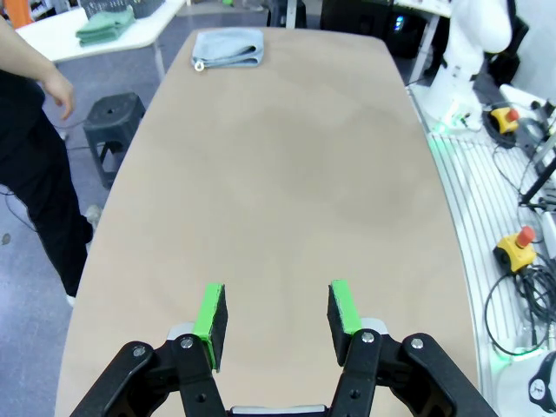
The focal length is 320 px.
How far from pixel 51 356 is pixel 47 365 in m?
0.052

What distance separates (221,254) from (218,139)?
0.236m

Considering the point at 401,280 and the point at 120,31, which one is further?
the point at 120,31

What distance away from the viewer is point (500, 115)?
0.815 meters

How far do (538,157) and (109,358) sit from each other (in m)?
1.236

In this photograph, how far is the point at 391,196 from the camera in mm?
512

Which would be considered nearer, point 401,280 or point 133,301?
point 133,301

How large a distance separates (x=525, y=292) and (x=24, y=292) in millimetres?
2020

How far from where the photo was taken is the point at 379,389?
0.345m

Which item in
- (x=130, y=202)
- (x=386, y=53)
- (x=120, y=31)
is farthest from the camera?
(x=120, y=31)

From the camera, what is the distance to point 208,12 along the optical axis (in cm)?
296.8

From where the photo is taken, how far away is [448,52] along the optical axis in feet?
2.265

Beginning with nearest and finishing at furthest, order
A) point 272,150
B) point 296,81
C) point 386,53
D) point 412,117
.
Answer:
1. point 272,150
2. point 412,117
3. point 296,81
4. point 386,53

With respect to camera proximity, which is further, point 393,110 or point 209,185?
point 393,110

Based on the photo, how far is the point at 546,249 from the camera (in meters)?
0.616

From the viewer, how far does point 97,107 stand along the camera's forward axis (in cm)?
138.5

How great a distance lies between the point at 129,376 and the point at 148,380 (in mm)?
10

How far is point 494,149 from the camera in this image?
31.87 inches

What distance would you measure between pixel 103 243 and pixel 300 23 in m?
2.308

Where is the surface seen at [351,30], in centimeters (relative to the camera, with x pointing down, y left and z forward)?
(-116.3, -47.2, 172.4)

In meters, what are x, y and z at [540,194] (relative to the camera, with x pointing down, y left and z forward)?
(-0.061, -0.791, 0.705)

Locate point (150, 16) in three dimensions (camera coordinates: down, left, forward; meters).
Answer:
(-0.748, 0.475, 0.955)

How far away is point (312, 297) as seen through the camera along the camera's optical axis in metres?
0.415
